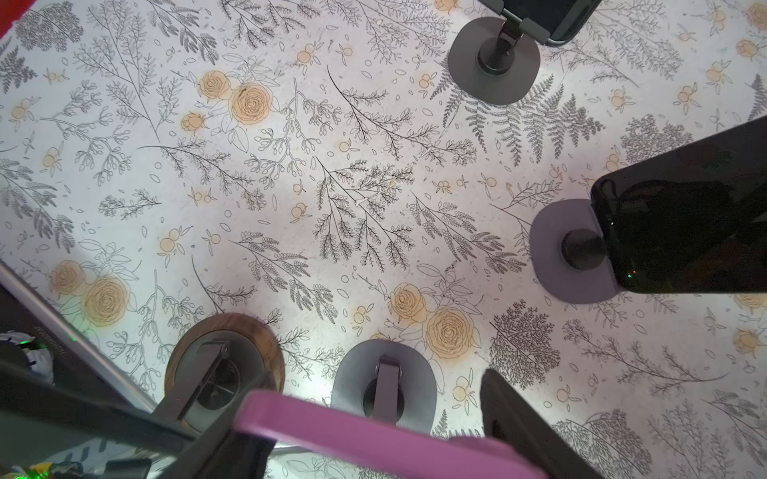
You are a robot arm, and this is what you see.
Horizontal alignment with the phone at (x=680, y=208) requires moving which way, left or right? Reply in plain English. right
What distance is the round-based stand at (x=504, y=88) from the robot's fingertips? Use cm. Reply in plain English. It measures 26.5 cm.
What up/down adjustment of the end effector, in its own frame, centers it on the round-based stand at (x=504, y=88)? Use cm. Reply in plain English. It's 9.0 cm up.
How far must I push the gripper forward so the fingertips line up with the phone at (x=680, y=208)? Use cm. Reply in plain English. Looks like 7.4 cm.
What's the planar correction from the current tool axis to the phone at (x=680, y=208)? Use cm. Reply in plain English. It's 16.2 cm right and 3.5 cm up in the gripper's frame.
